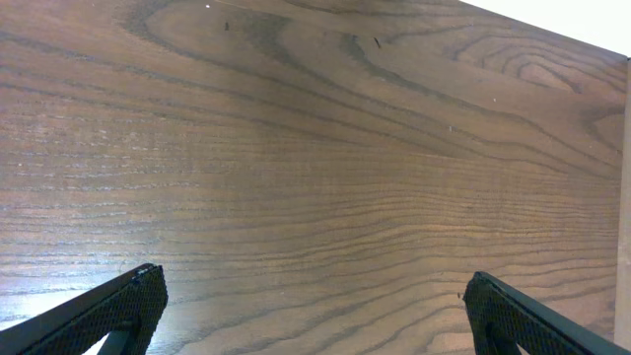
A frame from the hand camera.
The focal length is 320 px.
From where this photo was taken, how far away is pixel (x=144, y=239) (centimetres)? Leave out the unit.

23.3

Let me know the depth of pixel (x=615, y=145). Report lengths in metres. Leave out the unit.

0.406

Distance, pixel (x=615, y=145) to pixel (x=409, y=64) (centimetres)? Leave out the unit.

31.8

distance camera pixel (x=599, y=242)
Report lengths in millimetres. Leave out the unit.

392

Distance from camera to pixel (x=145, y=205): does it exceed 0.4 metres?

No.

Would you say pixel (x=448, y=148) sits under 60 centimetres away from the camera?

Yes.

